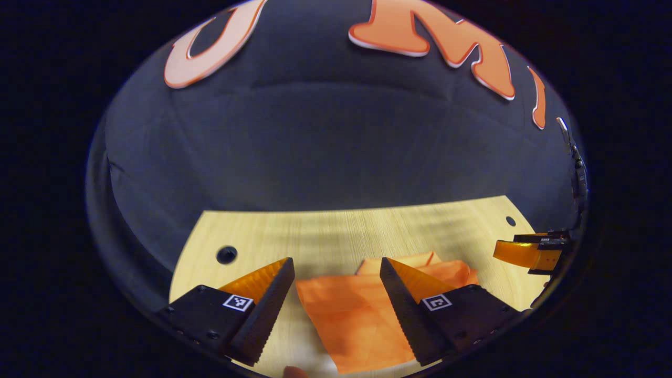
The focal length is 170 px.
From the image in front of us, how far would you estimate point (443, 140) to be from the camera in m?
0.266

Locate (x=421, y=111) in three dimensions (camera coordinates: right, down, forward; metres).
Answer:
(0.146, -0.157, 0.228)

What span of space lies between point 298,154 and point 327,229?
0.207 metres

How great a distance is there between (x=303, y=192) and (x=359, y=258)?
7.77 inches

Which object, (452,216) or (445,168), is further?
(452,216)

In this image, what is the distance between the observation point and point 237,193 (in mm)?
353

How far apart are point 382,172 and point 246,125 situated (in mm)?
273

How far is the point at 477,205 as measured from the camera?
1.385ft

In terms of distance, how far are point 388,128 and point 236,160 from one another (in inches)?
11.39

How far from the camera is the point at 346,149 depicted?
285mm

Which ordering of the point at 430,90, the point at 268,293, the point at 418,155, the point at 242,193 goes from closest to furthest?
the point at 268,293 → the point at 430,90 → the point at 418,155 → the point at 242,193

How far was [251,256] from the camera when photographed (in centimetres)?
31.5

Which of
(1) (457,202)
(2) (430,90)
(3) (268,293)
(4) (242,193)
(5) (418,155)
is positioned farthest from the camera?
(1) (457,202)

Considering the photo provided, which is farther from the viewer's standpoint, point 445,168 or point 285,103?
point 445,168

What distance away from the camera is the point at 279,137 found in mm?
259

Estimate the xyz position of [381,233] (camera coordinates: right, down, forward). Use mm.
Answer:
(107, 108, 370)

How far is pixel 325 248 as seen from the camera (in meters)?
0.342

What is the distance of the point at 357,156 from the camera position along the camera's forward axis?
0.972 feet

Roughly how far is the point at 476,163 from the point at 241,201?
0.597 metres

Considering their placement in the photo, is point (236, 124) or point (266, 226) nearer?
point (236, 124)

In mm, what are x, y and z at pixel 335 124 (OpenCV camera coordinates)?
(-1, -125, 250)

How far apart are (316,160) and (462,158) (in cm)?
32.1

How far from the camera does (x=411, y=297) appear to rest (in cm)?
6.9
